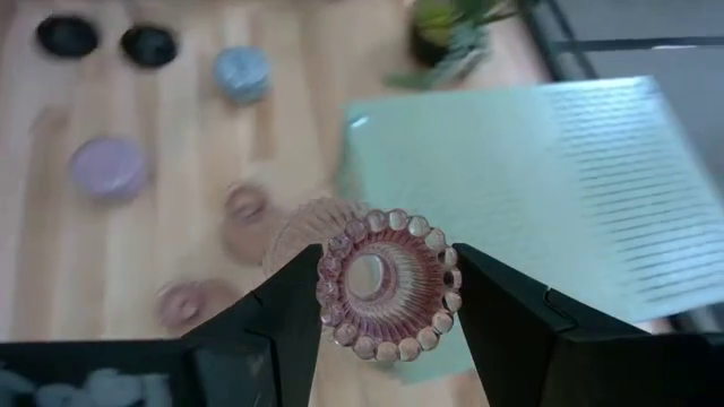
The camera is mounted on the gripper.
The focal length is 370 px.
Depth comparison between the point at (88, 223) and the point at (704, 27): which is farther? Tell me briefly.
The point at (704, 27), it's more distant.

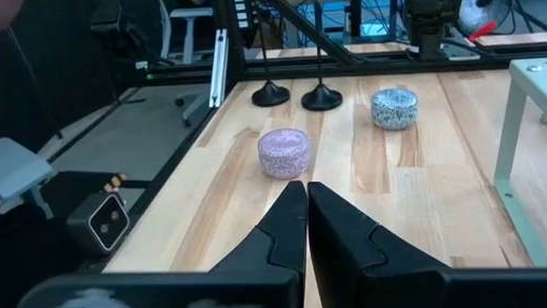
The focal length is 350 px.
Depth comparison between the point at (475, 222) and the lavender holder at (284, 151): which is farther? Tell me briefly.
The lavender holder at (284, 151), it's more distant.

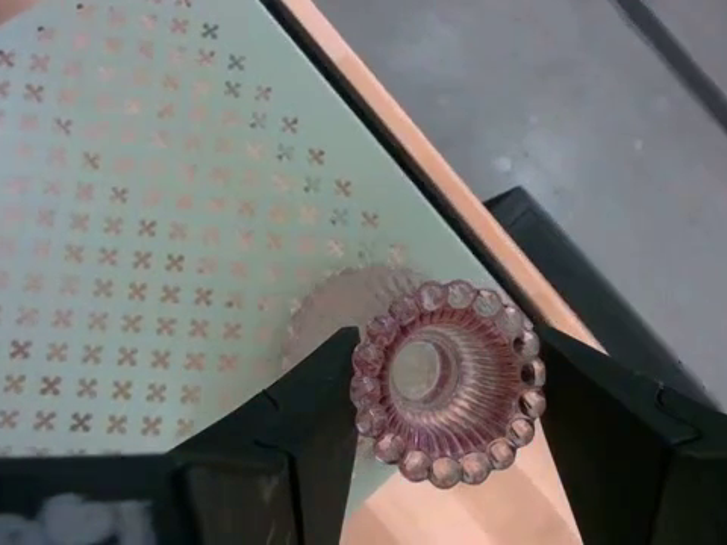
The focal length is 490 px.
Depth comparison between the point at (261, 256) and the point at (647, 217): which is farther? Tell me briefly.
The point at (647, 217), it's more distant.

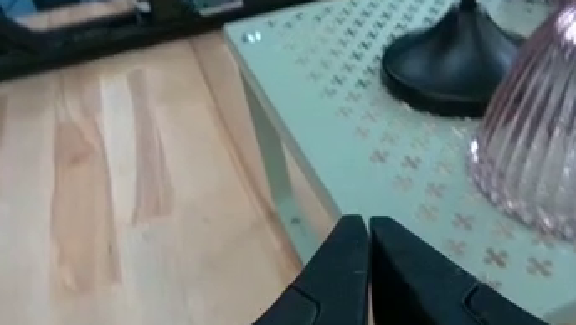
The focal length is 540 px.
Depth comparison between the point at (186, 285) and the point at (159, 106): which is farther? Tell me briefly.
The point at (159, 106), it's more distant.

